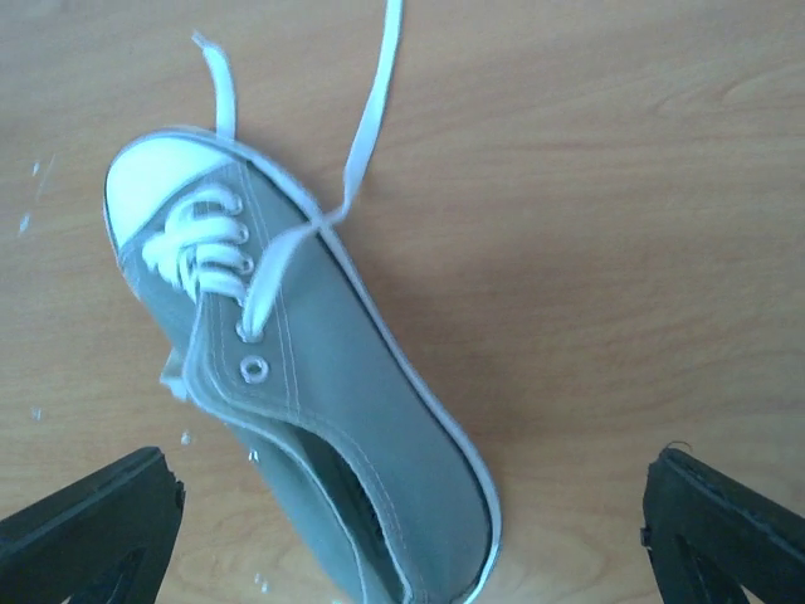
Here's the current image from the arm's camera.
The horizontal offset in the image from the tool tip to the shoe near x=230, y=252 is 71 millimetres to the left.
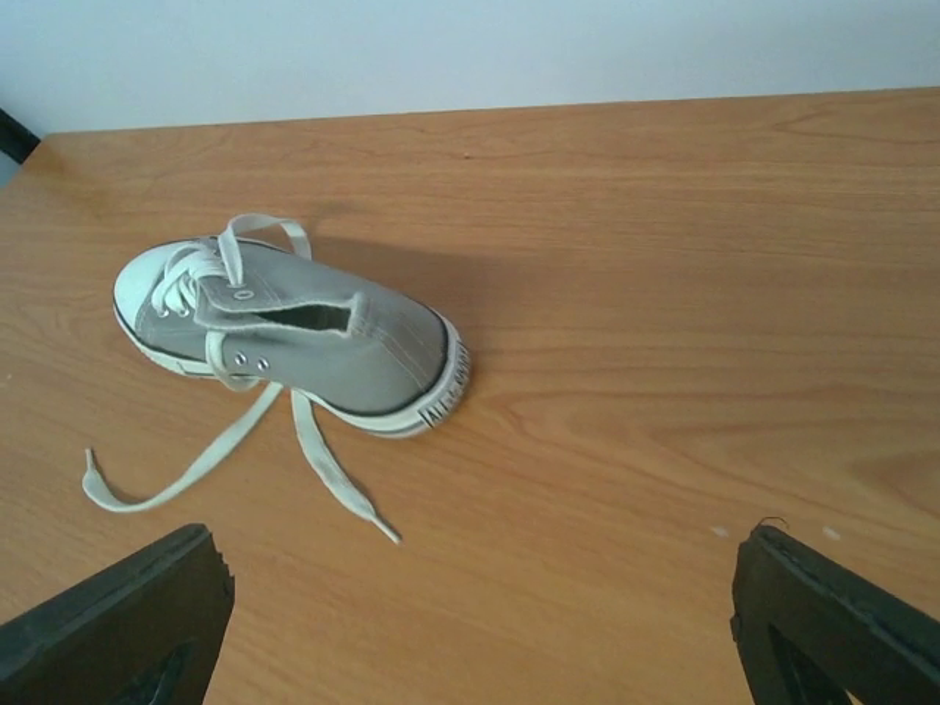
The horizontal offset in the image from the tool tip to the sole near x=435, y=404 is 19 millimetres to the left.
